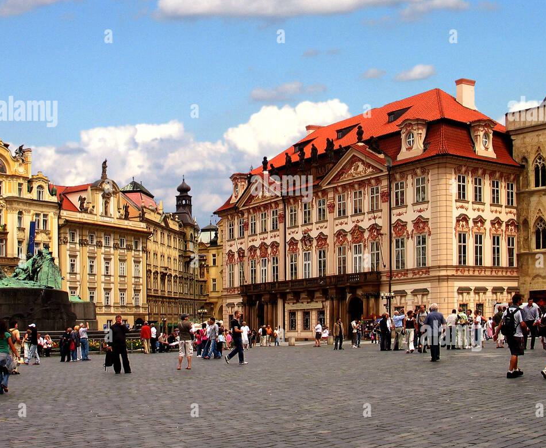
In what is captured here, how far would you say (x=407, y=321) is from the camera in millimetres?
33747

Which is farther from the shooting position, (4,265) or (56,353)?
(4,265)

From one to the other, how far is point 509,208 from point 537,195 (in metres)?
2.01

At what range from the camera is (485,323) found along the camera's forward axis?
45.9m

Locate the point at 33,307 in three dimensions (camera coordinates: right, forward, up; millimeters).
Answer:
(-10405, 39427, -3638)

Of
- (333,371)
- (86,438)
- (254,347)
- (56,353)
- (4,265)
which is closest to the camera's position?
(86,438)

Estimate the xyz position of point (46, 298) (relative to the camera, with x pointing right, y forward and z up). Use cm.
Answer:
(-1000, 4011, -330)

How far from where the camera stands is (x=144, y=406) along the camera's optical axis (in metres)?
15.2

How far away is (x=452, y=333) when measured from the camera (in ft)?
113

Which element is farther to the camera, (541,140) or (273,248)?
(273,248)

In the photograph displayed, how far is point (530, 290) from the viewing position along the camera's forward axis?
56.1m

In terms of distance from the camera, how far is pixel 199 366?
28.7 metres

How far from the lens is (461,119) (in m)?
56.8

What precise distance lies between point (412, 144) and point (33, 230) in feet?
111

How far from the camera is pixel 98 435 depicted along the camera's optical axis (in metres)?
11.5

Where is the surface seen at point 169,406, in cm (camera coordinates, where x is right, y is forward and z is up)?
(-171, 1509, -303)

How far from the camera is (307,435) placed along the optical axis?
36.1ft

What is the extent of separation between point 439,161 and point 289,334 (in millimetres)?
16843

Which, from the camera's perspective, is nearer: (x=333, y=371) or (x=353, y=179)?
(x=333, y=371)

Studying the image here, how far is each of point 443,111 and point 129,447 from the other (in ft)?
162

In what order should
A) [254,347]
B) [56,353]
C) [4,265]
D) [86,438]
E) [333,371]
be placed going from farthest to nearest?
[4,265], [254,347], [56,353], [333,371], [86,438]

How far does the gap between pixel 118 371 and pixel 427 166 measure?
3315 centimetres

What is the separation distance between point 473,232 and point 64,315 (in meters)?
26.0
